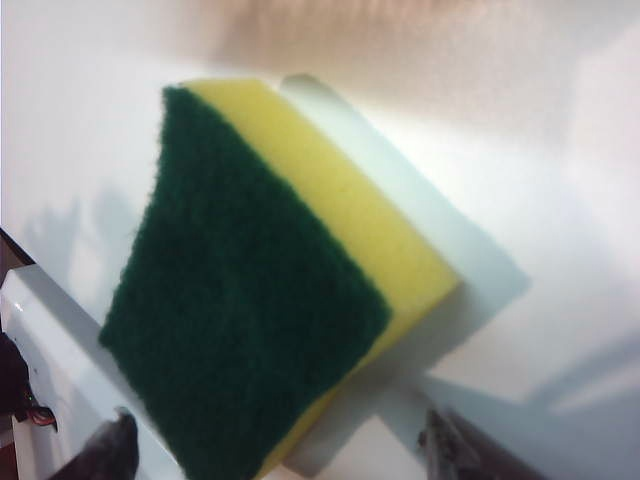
How far off is the sponge at pixel (251, 301) from the fingertips in each gripper direction?
Answer:
0.008m to the left, 0.016m up and 0.018m forward from the fingertips.
